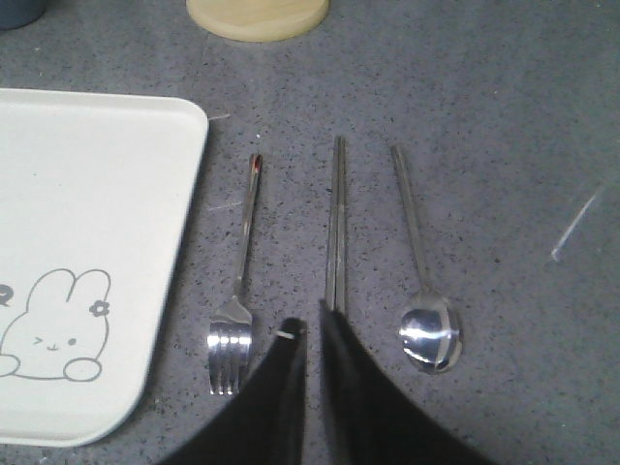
Input: Give me the range from the camera to pixel (109, 420).
Options: 26.4 inches | 9.8 inches | 16.1 inches
Output: 9.8 inches
Input: Give me the range from the camera to the flat silver chopsticks at (338, 222).
Options: 13.3 inches | 6.5 inches
Output: 13.3 inches
Input: Give me the range from the camera to the silver fork at (236, 291).
Options: 21.9 inches | 11.9 inches | 6.5 inches | 40.2 inches
Output: 11.9 inches
Input: Give me the range from the camera to the spoon at (422, 281).
Options: 7.8 inches | 12.2 inches
Output: 12.2 inches
Input: Give me the range from the camera to pixel (538, 180).
Options: 23.1 inches | 14.4 inches
Output: 14.4 inches
Input: Give me the range from the camera to pixel (575, 407).
Options: 10.4 inches | 6.3 inches | 17.4 inches | 3.8 inches
Output: 10.4 inches
Input: Camera distance of pixel (349, 219)?
Options: 56.0 inches | 13.3 inches | 6.5 inches | 27.3 inches
Output: 13.3 inches
Input: Length of the straight line joining the silver fork at (236, 291) and the flat silver chopsticks at (338, 222)?
Options: 6.6 inches | 1.8 inches | 12.8 inches | 3.4 inches
Output: 3.4 inches
